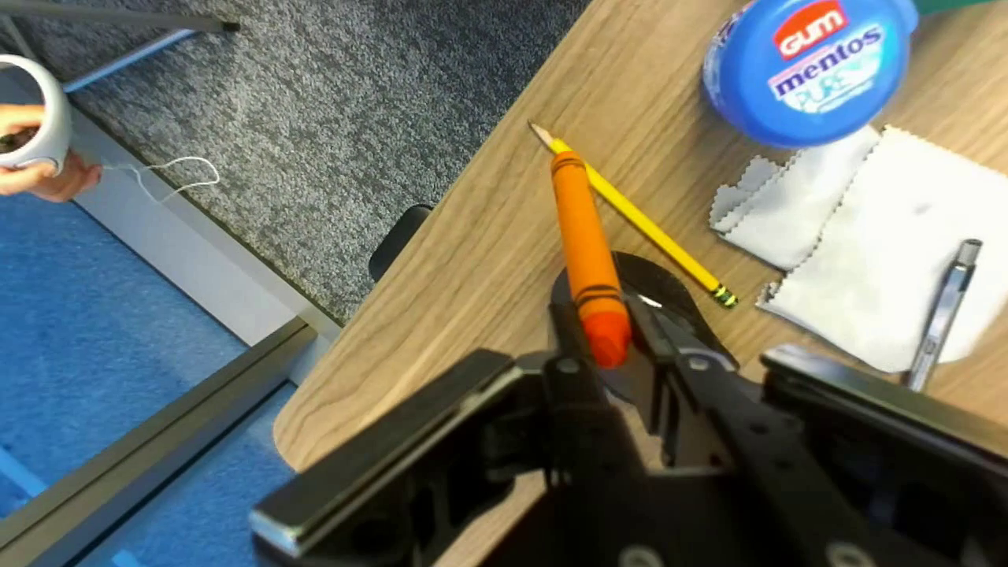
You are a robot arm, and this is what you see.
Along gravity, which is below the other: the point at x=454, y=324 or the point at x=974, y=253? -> point at x=454, y=324
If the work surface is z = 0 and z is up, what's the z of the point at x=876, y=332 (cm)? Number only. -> 2.0
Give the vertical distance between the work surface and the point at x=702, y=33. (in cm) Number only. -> 0.0
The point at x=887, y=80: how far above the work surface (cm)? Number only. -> 10.2
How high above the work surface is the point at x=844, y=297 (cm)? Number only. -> 1.6
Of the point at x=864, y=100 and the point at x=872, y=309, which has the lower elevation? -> point at x=872, y=309
